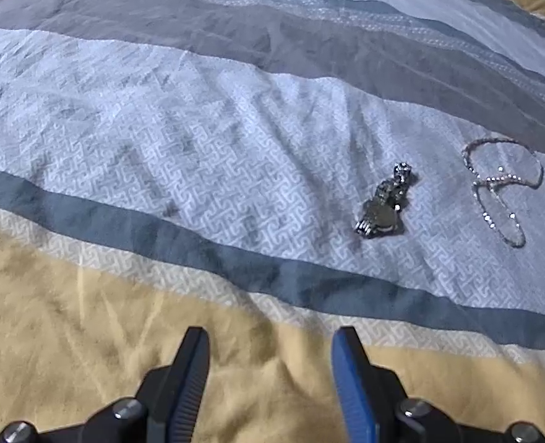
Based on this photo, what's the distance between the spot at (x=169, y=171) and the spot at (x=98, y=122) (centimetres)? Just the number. 7.1
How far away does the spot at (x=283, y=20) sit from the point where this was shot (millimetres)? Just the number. 377
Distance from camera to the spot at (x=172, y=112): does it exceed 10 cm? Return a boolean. true
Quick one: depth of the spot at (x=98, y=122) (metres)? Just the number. 0.233
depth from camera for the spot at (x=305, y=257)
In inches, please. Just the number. 7.6
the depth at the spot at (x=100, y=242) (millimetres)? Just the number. 180
